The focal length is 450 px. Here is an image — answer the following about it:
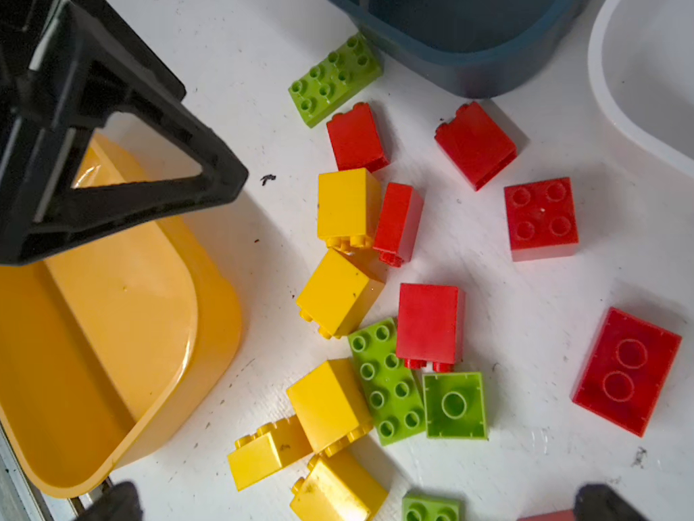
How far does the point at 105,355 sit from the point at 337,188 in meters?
0.230

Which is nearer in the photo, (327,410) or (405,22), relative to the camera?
(327,410)

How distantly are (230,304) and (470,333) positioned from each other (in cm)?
15.3

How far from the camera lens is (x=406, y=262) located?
0.920 ft

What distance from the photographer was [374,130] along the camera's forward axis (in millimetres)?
293

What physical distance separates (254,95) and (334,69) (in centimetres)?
7.0

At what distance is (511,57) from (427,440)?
0.658ft

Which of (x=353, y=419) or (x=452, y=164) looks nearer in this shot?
(x=353, y=419)

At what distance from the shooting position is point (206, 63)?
369mm

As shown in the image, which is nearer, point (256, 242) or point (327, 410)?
point (327, 410)

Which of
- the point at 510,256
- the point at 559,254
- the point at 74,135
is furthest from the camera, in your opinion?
the point at 510,256

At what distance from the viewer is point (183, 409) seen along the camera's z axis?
297 mm

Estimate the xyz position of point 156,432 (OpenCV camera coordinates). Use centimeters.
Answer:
(-12.1, 10.1, 29.0)

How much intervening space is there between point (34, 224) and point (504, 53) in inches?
8.32

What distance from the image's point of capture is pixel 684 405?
0.746 feet

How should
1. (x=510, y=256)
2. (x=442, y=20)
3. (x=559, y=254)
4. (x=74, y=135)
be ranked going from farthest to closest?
(x=442, y=20), (x=510, y=256), (x=559, y=254), (x=74, y=135)

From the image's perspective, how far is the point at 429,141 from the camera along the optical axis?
0.293 metres

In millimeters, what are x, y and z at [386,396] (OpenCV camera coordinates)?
(24, 75, 272)

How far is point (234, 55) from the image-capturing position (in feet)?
1.178

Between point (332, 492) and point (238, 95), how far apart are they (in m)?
0.270

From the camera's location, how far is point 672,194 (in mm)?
240

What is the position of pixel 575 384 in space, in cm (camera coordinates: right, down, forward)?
(12.2, 6.1, 24.4)

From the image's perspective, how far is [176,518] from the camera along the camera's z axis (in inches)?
12.63
